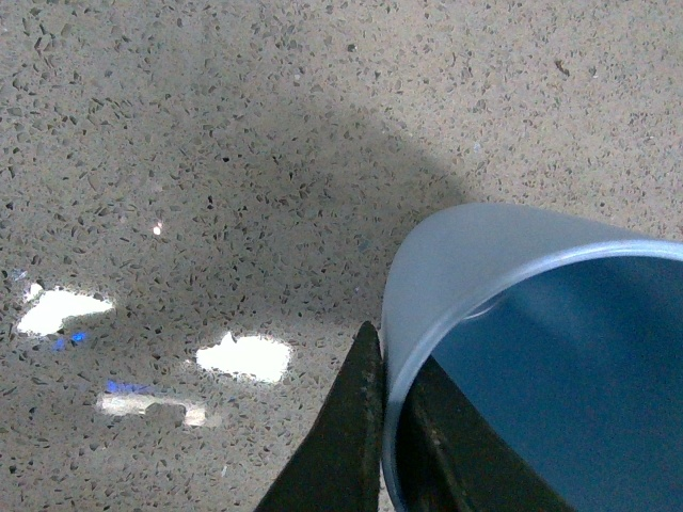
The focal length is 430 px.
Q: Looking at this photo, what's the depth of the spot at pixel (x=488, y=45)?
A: It's 0.182 m away.
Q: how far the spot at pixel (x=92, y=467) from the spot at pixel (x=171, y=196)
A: About 0.096 m, straight-line.
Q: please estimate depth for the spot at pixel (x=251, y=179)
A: 0.152 m or so.
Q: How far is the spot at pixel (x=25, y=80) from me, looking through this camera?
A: Somewhere near 0.125 m.
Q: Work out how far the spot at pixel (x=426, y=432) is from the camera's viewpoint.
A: That's 0.067 m.
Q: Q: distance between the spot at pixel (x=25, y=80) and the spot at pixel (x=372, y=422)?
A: That's roughly 0.139 m.
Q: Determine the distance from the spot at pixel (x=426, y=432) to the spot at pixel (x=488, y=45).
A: About 0.174 m.
